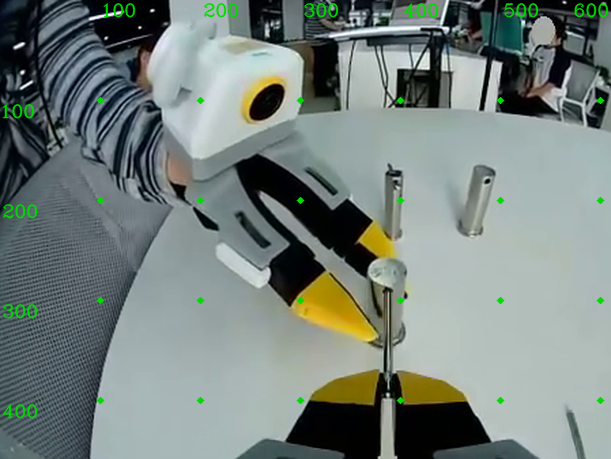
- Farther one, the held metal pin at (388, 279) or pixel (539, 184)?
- That's pixel (539, 184).
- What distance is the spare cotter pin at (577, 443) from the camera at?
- Close to 74 mm.
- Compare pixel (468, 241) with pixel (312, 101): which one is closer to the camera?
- pixel (468, 241)
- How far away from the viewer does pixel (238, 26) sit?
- Close to 3405 mm.
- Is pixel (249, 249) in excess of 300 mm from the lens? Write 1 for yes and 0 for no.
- 0
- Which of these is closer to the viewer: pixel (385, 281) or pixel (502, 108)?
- Going with pixel (385, 281).
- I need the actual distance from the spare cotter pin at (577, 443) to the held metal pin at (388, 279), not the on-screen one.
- Best guess: 166 mm.
